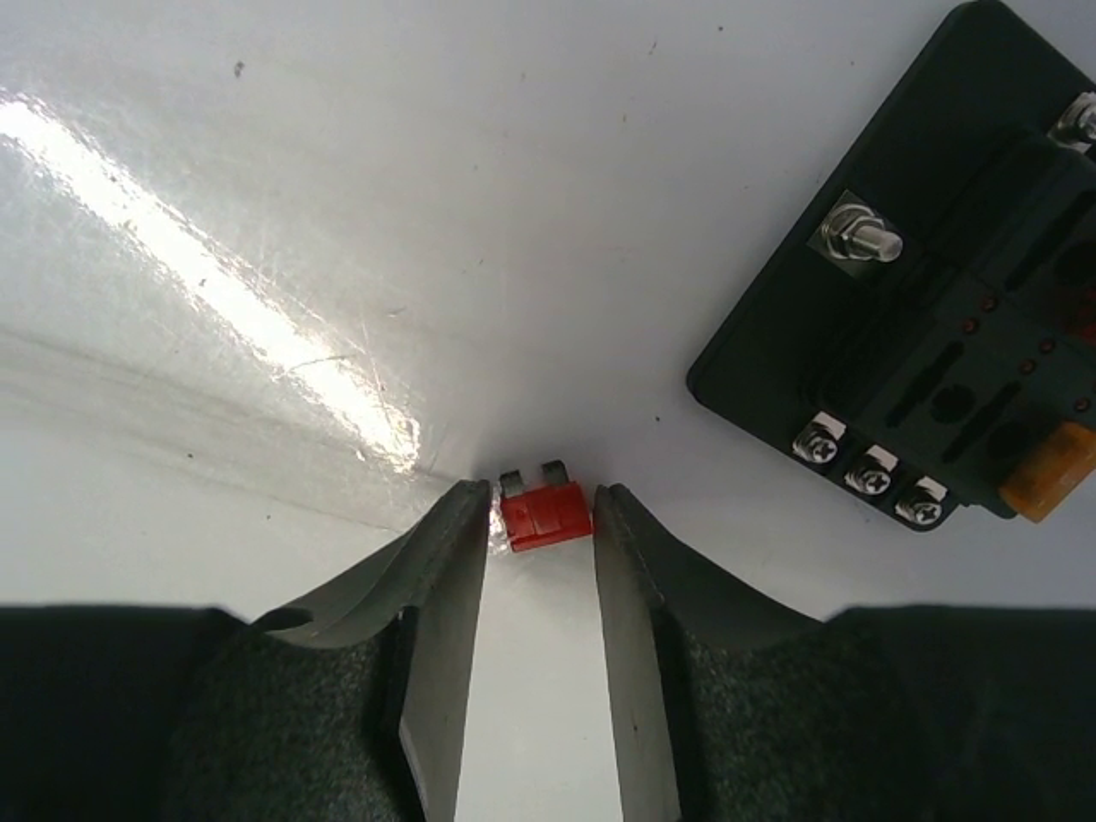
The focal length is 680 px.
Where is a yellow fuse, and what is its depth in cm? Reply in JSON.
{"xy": [1064, 461], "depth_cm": 12.2}
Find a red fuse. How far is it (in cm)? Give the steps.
Location: (550, 514)
Edges: (502, 515), (583, 495)
Span in pixels = sqrt((583 - 502)^2 + (515 - 495)^2) = 83 px
True span: about 1.8 cm
Distance from the camera = focal length * true span / span in pixels = 680 * 1.8 / 83 = 14.7 cm
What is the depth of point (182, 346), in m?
0.136
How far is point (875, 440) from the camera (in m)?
0.126
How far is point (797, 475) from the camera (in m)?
0.151
